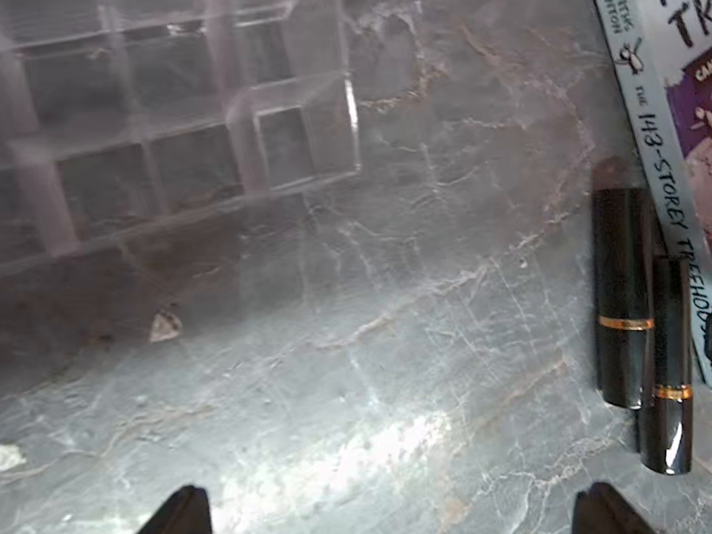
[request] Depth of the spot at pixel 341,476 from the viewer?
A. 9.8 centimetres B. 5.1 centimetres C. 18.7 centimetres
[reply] C.
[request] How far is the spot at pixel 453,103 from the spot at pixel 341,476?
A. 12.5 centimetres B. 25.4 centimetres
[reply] A.
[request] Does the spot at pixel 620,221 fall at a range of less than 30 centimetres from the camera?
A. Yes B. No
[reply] A.
